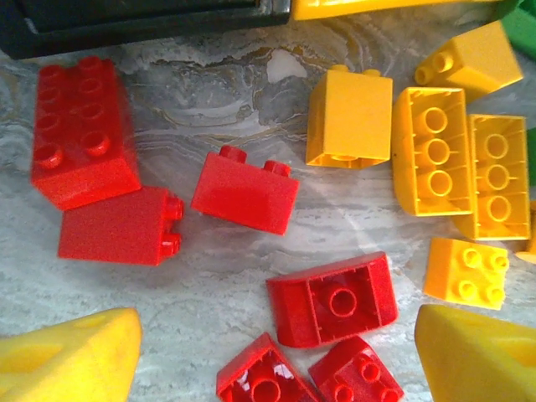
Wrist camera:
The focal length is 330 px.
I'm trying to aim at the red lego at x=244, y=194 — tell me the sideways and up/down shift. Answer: Left: 0.010 m, up: 0.028 m
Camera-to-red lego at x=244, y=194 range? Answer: 0.105 m
